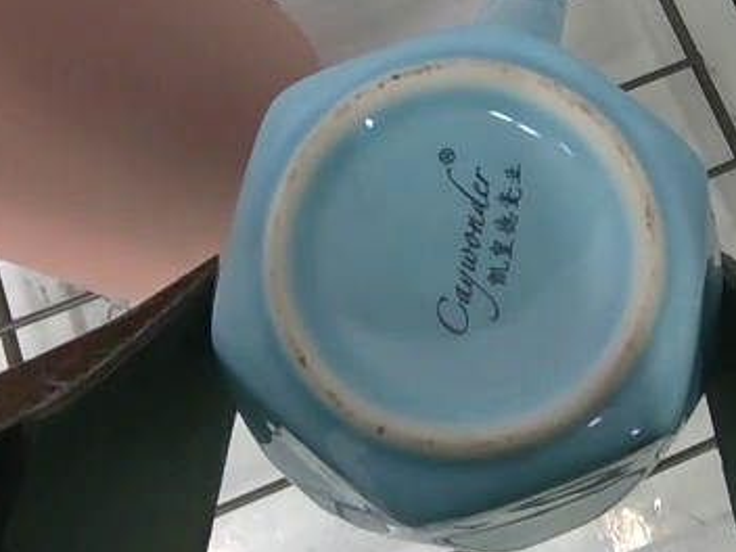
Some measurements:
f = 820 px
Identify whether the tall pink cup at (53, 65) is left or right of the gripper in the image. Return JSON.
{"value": "left"}

